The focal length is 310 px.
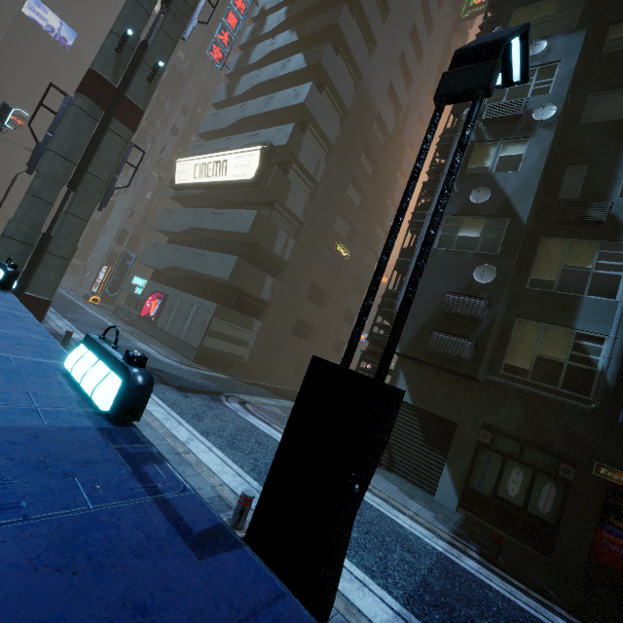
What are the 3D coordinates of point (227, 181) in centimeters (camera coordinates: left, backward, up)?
(549, -2031, 847)

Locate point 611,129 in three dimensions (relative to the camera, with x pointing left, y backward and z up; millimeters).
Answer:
(-10123, -10500, 6120)

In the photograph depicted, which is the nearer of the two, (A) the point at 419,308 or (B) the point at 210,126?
(A) the point at 419,308

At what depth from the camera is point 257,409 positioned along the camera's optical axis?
12.6 m

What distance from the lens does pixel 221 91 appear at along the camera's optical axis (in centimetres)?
2648

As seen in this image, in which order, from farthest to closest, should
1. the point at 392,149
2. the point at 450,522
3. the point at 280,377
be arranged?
the point at 392,149 > the point at 280,377 > the point at 450,522

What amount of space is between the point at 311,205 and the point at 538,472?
18.7m

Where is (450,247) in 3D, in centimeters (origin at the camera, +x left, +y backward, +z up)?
(-485, -1090, 223)

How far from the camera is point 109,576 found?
118cm

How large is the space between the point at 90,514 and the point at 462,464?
10988 mm

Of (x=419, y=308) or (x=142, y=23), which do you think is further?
(x=142, y=23)

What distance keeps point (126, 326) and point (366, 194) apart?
21.2 metres

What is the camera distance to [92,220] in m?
43.7

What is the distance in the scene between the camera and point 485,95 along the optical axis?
2641 millimetres

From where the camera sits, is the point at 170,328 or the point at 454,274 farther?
the point at 170,328

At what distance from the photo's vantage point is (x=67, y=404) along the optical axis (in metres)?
2.41

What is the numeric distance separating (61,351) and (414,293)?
155 inches

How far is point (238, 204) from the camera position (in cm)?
2209

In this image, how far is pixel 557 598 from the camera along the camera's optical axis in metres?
6.66

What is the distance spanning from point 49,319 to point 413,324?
15906 mm

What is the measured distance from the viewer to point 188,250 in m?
21.3

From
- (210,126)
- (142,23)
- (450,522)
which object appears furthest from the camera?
(210,126)

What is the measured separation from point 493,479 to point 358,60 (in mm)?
26359
